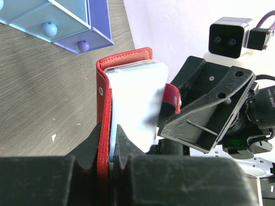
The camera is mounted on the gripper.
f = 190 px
> what's the forward distance to the blue tray @ column 27, row 22 from the fingertips along the approach axis
14.1 cm.
> Give the lateral move that would center the gripper on the blue tray @ column 27, row 22.
9.9 cm left.
> Are my finger tips less than 5 cm off from the pale leaves @ column 139, row 98? Return a boolean.
True
